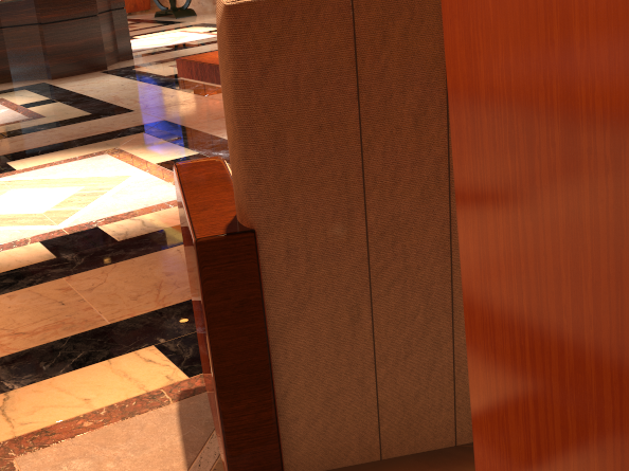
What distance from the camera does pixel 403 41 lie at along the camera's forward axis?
4.80ft

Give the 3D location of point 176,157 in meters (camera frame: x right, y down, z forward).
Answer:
(-0.69, -0.39, 4.63)

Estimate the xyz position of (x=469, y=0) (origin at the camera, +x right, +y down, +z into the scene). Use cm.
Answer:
(15, -23, 92)

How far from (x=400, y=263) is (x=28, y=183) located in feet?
10.5

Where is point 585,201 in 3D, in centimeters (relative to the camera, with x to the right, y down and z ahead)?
(24, -3, 86)

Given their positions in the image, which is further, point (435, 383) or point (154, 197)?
point (154, 197)

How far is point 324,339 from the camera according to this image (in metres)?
1.66

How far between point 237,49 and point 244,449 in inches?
28.6

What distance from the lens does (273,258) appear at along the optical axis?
1572 millimetres

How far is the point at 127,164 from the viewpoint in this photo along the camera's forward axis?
15.1ft

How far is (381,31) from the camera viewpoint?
1446 millimetres

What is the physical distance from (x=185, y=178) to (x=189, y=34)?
29.3 ft

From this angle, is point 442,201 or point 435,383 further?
point 435,383

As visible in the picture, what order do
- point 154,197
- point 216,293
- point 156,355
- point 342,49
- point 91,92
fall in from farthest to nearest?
point 91,92 → point 154,197 → point 156,355 → point 216,293 → point 342,49

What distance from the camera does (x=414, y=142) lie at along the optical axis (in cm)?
154

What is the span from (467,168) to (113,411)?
1439 millimetres

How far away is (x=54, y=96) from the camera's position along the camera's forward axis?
23.1 ft

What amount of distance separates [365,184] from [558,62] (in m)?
0.73

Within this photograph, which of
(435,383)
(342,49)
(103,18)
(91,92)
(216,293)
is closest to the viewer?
(342,49)

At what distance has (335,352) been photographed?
168 centimetres

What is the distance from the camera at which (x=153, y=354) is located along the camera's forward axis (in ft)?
8.11

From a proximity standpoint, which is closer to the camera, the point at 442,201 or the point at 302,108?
the point at 302,108

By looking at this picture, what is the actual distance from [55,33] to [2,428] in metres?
6.35
